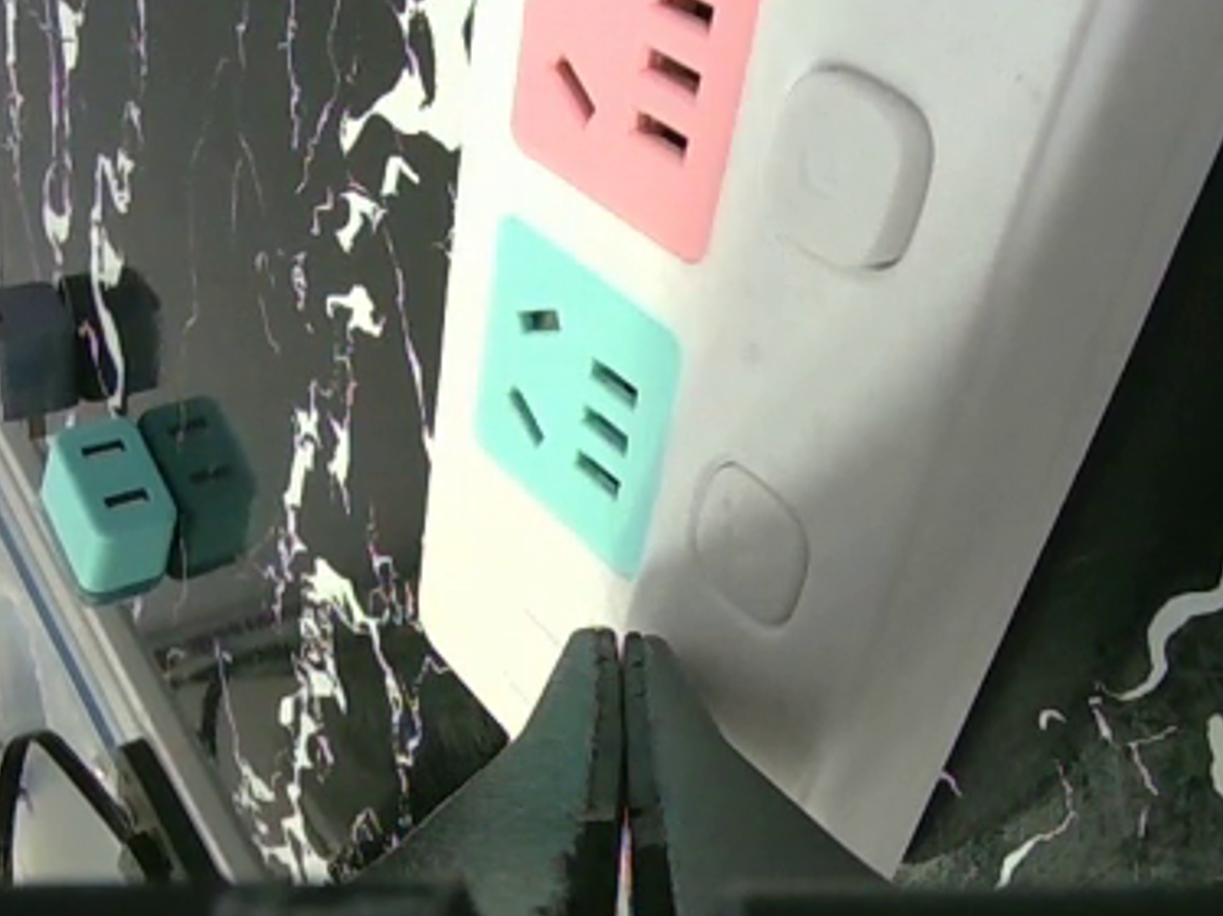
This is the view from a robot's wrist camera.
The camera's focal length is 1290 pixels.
Q1. If I put my fingers on the right side of the free teal outlet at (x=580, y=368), from the camera's view, are they between the free teal outlet and the teal cube plug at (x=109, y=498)?
A1. No.

Q2. After a quarter turn clockwise, is the teal cube plug below or above the free teal outlet?
A2. Above.

Q3. For the teal cube plug and the free teal outlet to be equally far from the camera by moving only the teal cube plug, should the teal cube plug go away from the camera or toward the camera?
A3. Toward the camera.

Q4. If the free teal outlet and the teal cube plug were towed in a line straight toward the camera, would the free teal outlet be in front?
A4. Yes.

